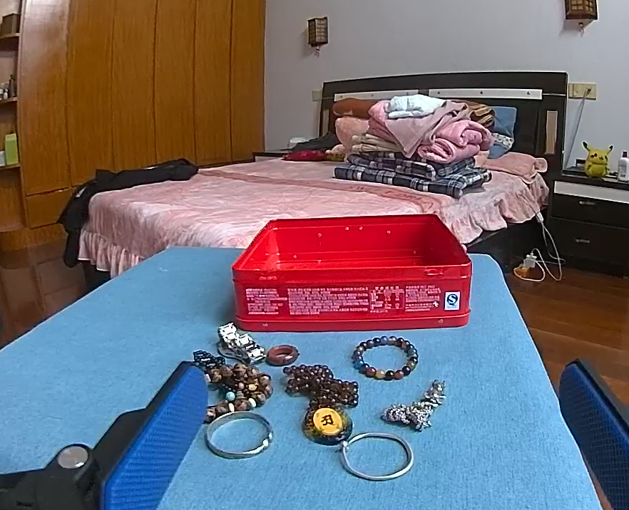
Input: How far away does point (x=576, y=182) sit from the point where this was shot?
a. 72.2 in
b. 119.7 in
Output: a.
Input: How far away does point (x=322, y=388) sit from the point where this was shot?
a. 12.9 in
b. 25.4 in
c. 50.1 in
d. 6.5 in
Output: a.
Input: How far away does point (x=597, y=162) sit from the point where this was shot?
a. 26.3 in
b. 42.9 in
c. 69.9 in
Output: c.
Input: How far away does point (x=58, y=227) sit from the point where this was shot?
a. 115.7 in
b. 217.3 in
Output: a.
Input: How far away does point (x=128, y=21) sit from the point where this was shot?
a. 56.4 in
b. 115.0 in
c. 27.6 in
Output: b.
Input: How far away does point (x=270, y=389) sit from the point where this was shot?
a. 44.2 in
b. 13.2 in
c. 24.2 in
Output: b.
